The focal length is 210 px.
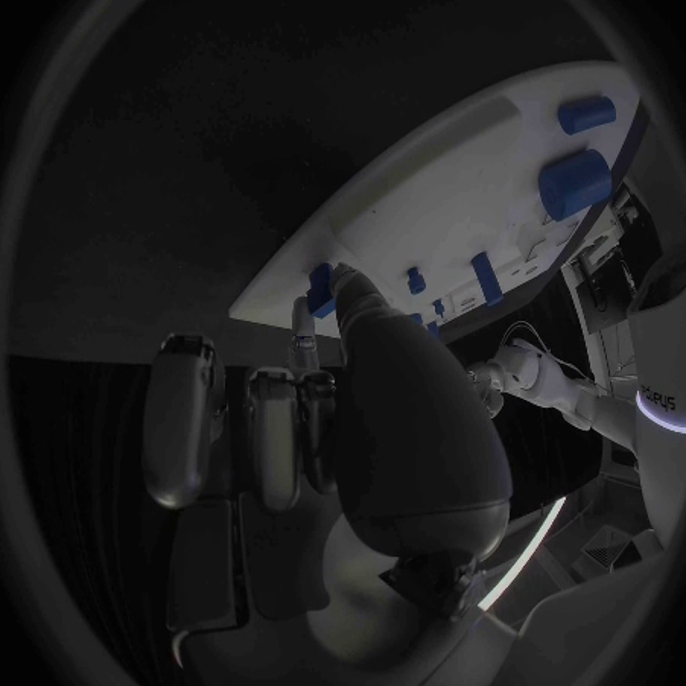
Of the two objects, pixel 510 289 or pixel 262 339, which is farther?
pixel 510 289

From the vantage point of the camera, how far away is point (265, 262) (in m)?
0.13

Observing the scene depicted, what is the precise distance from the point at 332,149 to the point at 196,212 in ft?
0.23

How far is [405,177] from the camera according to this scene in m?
0.08

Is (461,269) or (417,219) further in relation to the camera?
(461,269)

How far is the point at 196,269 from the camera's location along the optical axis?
0.11 m

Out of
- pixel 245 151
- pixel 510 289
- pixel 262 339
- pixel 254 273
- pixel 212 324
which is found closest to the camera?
pixel 245 151

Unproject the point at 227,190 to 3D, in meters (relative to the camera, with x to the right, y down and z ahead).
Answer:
(-0.056, -0.059, 0.079)

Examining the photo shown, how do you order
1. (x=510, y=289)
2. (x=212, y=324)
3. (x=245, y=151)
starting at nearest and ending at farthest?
(x=245, y=151)
(x=212, y=324)
(x=510, y=289)

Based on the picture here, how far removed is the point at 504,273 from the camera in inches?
8.83

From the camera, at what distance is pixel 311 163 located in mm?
82

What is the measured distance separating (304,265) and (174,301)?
0.11 metres

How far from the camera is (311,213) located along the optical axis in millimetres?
108

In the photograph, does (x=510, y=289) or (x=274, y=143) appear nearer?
(x=274, y=143)

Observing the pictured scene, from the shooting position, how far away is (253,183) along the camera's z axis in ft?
0.27

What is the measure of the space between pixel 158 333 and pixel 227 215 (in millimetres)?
136

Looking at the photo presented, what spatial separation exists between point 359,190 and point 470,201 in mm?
67

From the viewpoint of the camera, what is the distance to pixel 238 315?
162 mm

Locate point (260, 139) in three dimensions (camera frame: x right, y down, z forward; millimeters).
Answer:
(-34, -68, 65)

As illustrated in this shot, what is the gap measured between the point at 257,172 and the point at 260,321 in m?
0.12

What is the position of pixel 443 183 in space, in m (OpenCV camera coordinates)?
(0.050, -0.064, 0.083)

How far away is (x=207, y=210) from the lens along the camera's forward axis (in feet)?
0.27

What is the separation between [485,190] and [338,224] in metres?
0.09
